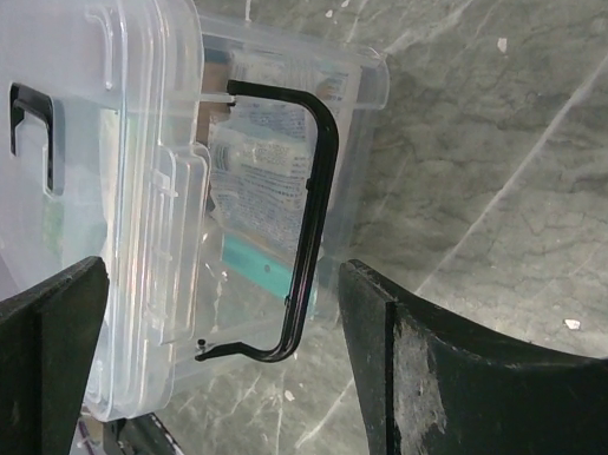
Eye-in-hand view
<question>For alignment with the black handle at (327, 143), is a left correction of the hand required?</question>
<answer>no</answer>
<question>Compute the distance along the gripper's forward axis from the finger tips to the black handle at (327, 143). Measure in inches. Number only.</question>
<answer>1.5</answer>
